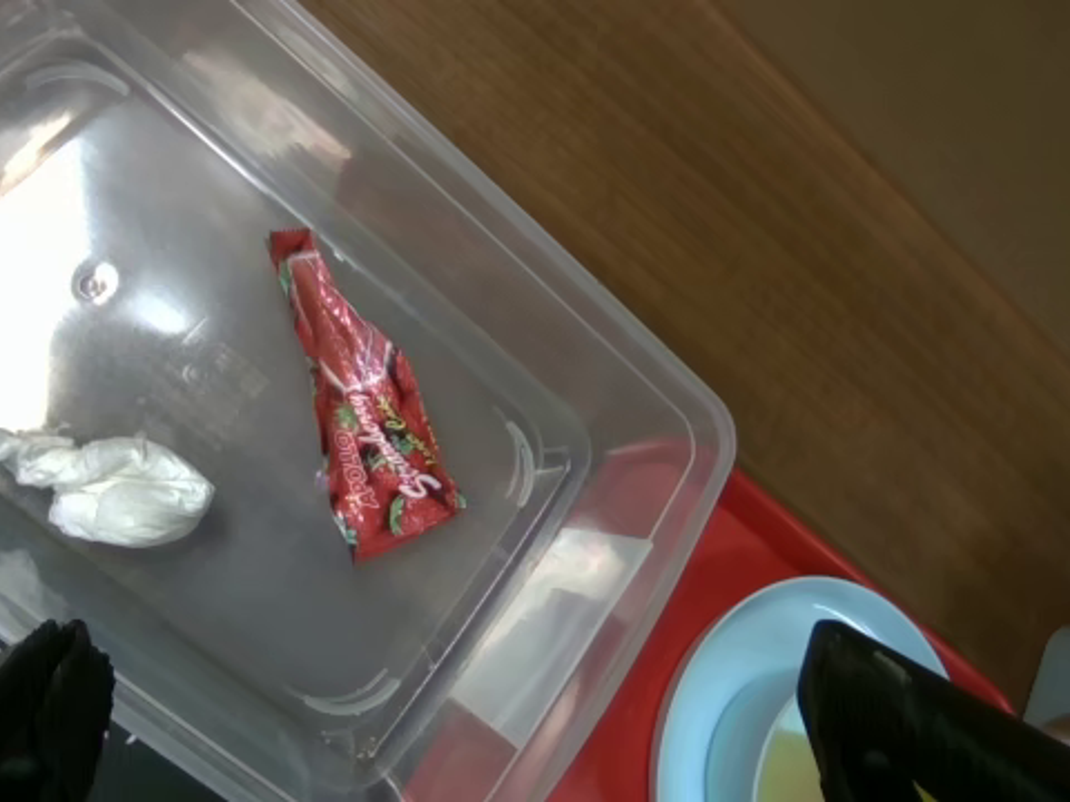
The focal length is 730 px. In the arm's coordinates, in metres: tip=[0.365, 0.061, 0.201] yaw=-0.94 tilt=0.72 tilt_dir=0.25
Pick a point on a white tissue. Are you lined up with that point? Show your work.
White tissue: pixel (130, 493)
Where the gripper would land if lowered straight down: (289, 586)
Offset right in the picture ~ -0.059 m
Offset up in the picture ~ 0.032 m
Picture right, in the arm's axes = (cos(yaw), sin(yaw)) = (cos(-0.94), sin(-0.94)) = (0.590, -0.808)
Picture up, in the arm's axes = (-sin(yaw), cos(yaw)) = (0.808, 0.590)
Move = offset right * picture right + offset up * picture up = -0.059 * (0.590, -0.808) + 0.032 * (0.808, 0.590) = (-0.009, 0.067) m
Goal = tip + move = (0.365, 0.061) + (-0.009, 0.067) = (0.356, 0.128) m
Distance to move = sqrt((-0.009)**2 + 0.067**2) = 0.068 m
Lined up (within 0.02 m)? 0.068 >= 0.02, so no
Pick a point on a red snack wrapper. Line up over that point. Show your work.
Red snack wrapper: pixel (393, 488)
Where the gripper would land if lowered straight down: (289, 586)
Offset right in the picture ~ 0.038 m
Offset up in the picture ~ 0.039 m
Picture right, in the arm's axes = (cos(yaw), sin(yaw)) = (cos(-0.94), sin(-0.94)) = (0.590, -0.808)
Picture up, in the arm's axes = (-sin(yaw), cos(yaw)) = (0.808, 0.590)
Move = offset right * picture right + offset up * picture up = 0.038 * (0.590, -0.808) + 0.039 * (0.808, 0.590) = (0.054, -0.008) m
Goal = tip + move = (0.365, 0.061) + (0.054, -0.008) = (0.419, 0.053) m
Distance to move = sqrt(0.054**2 + (-0.008)**2) = 0.055 m
Lined up to begin with (within 0.02 m)? 0.055 >= 0.02, so no
